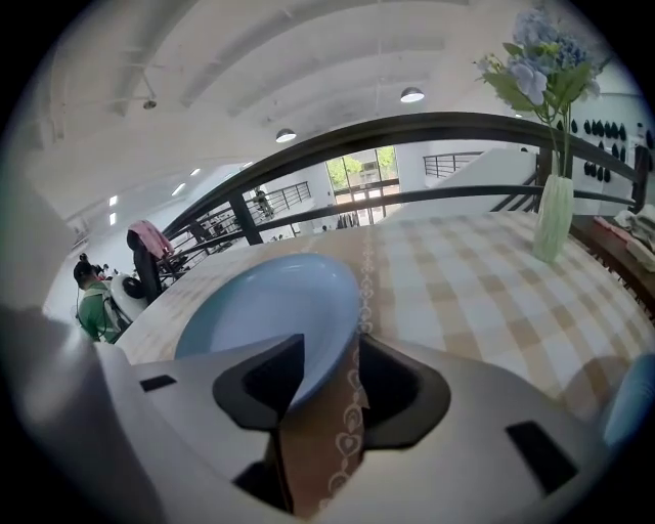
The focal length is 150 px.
Question: Depth comparison between pixel 299,316 and pixel 328,155: which is farther?
Answer: pixel 328,155

Question: Determine whether pixel 350,251 is positioned farther from the camera than pixel 423,275.
Answer: yes

Question: How far from the camera would you say pixel 396,302 is in centimeters? Number only.
Answer: 17.0

Question: What's the depth of pixel 443,174 in this frame in centimeters? Number only.
Answer: 422.7

Question: More than 300 cm between the camera and pixel 301,130?
Answer: yes

Question: What is the true 3D distance from pixel 299,316 to pixel 396,302 in centimeters? Number only.
Answer: 12.2

